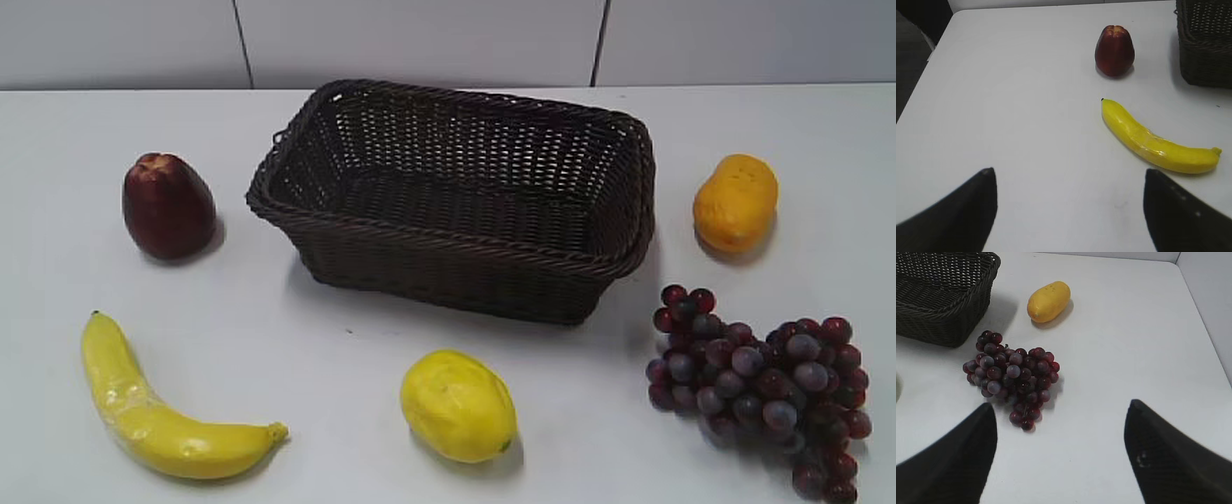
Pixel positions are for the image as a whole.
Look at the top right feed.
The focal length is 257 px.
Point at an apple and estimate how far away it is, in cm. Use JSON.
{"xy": [1114, 50], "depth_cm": 46.0}
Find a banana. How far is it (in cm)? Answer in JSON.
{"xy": [1155, 144], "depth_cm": 36.5}
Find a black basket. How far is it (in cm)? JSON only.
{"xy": [1206, 45], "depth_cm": 39.5}
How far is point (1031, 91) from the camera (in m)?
0.489
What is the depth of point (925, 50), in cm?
174.2
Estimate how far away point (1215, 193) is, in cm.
35.0
